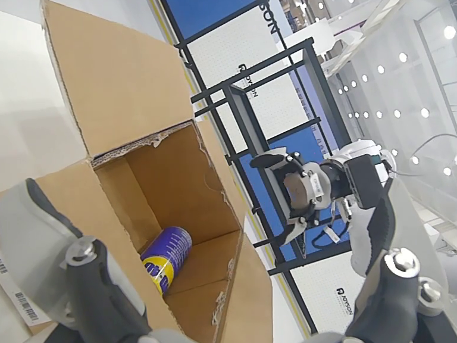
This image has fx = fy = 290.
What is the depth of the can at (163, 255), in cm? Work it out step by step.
Physical size: about 6.3 cm
Opposite edges: (148, 246), (181, 267)
Size in pixels = sqrt((181 - 148)^2 + (267 - 246)^2) = 39 px
Depth = focal length * physical size / size in pixels = 290 * 6.3 / 39 = 46.8 cm
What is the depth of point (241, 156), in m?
3.330
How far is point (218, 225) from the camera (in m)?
0.557
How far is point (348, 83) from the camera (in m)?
6.474
